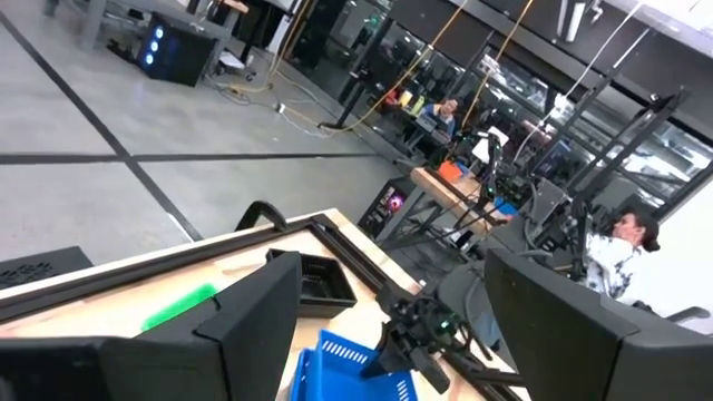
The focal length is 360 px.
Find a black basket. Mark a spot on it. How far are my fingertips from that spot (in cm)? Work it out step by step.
Where the fingertips would meet: at (393, 267), depth ≈ 11.0 cm
Black basket: at (313, 280), depth ≈ 72.3 cm
Forward = object depth − fingertip depth = 72.3 − 11.0 = 61.3 cm
Right of the fingertips ≈ -10.3 cm
Down from the fingertips ≈ 13.3 cm
Straight-line distance = √(forward² + right² + down²) = √(61.3² + (-10.3)² + 13.3²) = 63.6 cm
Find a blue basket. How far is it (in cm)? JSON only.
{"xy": [347, 373], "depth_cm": 53.3}
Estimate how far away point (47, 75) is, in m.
2.25
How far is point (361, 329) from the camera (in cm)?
71.9
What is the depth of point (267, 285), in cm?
8.0
